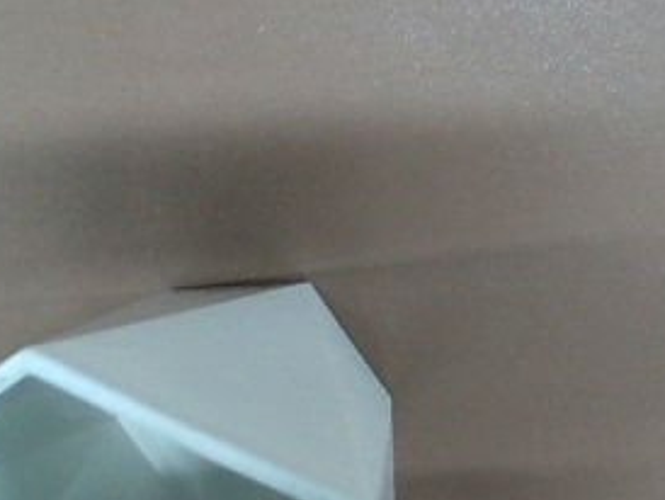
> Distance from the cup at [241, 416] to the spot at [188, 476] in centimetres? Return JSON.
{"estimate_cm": 8.6}
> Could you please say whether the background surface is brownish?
Yes, it is brownish.
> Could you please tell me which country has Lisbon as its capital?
Lisbon is the capital of Portugal.
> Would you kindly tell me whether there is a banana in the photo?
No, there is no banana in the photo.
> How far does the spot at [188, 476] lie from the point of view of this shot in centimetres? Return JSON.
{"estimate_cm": 21.4}
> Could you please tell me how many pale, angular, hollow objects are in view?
There is one pale, angular, hollow object in view.
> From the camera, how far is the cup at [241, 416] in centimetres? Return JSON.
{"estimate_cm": 13.5}
